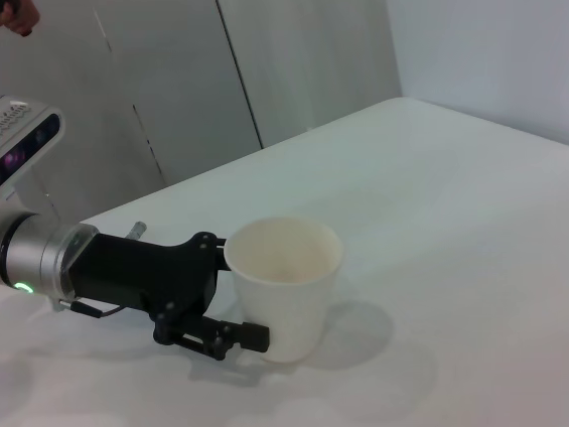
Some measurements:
Could you estimate how far the spot at <312, 48> is from the camera? Answer: Approximately 67.1 in.
Depth check: which is nearer the camera, the spot at <363, 284> or the spot at <67, 268>? Answer: The spot at <67, 268> is closest.
Quick one: the spot at <500, 360> or the spot at <507, 127>, which is farther out from the camera? Answer: That's the spot at <507, 127>.
What distance separates the spot at <441, 125> from the spot at <500, 360>? Answer: Close to 16.0 in.
